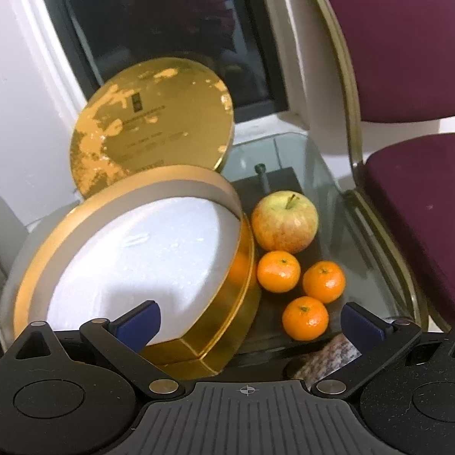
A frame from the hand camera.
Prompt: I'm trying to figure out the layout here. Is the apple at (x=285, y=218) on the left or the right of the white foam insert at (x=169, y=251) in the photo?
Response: right

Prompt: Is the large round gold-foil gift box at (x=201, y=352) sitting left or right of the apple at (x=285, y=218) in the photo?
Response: left

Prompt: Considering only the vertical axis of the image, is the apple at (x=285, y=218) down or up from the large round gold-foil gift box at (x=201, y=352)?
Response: up

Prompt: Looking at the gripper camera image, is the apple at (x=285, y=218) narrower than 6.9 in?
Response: yep

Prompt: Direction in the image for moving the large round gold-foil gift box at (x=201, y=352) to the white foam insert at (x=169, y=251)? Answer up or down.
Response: up

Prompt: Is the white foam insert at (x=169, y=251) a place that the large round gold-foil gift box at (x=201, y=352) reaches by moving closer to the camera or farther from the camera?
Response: farther

